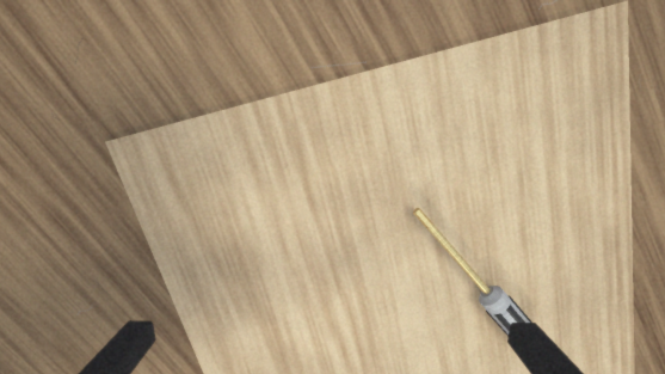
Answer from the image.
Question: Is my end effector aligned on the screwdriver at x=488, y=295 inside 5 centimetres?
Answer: no

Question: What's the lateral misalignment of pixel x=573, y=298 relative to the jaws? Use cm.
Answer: right: 12.9 centimetres

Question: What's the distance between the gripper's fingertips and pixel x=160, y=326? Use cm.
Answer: about 12.2 centimetres

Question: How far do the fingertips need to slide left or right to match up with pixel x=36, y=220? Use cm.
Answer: left: 13.6 centimetres

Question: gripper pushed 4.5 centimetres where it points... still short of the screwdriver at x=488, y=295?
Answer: yes

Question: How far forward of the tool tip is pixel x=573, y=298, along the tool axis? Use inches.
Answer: about 3.3 inches

